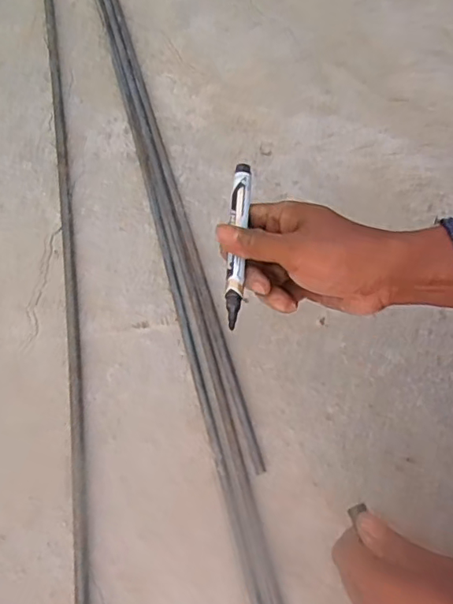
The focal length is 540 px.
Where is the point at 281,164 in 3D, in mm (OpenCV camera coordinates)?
(64, -160, 635)

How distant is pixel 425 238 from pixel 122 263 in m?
0.312

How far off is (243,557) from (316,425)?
131mm

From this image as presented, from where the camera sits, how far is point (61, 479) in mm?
492

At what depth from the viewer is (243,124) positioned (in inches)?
25.88

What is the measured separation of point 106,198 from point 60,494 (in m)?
0.313

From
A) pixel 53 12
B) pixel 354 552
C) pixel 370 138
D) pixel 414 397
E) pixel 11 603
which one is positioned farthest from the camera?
pixel 53 12

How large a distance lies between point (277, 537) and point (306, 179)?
37.9cm

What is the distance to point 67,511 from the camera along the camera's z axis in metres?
0.481

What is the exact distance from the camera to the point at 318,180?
62.7 cm

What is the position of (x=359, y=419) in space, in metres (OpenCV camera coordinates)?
(0.126, 0.111, 0.514)

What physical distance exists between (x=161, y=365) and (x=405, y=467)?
246 mm

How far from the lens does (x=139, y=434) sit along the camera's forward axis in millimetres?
508

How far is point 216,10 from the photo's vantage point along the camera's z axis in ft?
2.408

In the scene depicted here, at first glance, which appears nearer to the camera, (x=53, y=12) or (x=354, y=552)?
(x=354, y=552)

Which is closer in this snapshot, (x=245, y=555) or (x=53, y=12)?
(x=245, y=555)

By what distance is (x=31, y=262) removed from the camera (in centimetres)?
57.6

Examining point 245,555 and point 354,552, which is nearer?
point 354,552

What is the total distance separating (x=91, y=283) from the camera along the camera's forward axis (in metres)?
0.564

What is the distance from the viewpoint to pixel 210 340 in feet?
1.766

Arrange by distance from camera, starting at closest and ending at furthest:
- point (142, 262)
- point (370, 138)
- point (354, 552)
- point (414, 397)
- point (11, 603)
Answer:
1. point (354, 552)
2. point (11, 603)
3. point (414, 397)
4. point (142, 262)
5. point (370, 138)

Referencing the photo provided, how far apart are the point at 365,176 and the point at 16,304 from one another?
0.410 m

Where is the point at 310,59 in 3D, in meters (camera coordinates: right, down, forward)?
(0.108, -0.313, 0.704)
